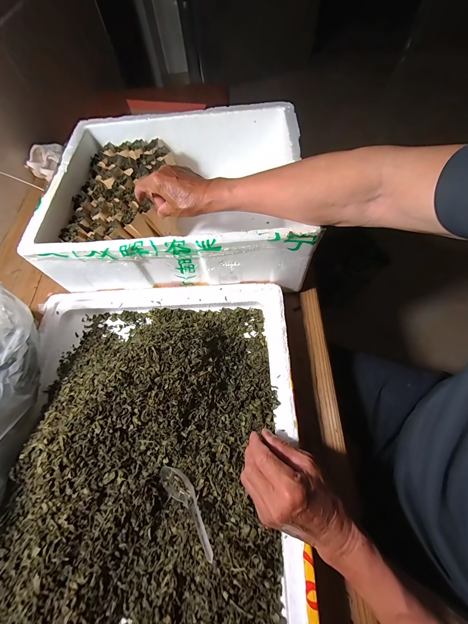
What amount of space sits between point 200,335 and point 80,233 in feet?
0.92

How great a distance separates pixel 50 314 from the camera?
456 millimetres

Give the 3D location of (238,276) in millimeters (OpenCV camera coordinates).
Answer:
(8, -63, 425)

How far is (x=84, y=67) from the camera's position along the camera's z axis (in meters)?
1.29

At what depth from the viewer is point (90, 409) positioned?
329 mm

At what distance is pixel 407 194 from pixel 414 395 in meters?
0.36

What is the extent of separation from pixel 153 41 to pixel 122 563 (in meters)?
2.48

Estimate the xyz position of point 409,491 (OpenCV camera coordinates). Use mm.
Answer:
(237, 242, 325)

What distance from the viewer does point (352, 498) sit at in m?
0.33

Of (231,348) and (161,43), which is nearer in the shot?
(231,348)

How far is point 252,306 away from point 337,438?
0.25 meters

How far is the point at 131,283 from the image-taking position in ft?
1.46

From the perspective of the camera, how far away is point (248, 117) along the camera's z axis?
498 mm

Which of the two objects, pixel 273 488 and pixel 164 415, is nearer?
pixel 273 488

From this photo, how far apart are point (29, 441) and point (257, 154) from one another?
69.8cm

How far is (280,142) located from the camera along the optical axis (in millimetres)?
541

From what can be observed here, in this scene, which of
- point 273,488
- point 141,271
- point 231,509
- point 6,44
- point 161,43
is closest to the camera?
point 273,488

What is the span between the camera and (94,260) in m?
0.38

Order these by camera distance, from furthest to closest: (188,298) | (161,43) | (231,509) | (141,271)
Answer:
1. (161,43)
2. (188,298)
3. (141,271)
4. (231,509)

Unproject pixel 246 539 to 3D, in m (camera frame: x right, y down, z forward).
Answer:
(0.015, 0.276, 0.293)

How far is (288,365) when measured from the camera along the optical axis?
376 mm

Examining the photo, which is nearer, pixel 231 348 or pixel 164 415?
pixel 164 415

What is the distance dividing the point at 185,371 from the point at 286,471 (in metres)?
0.18
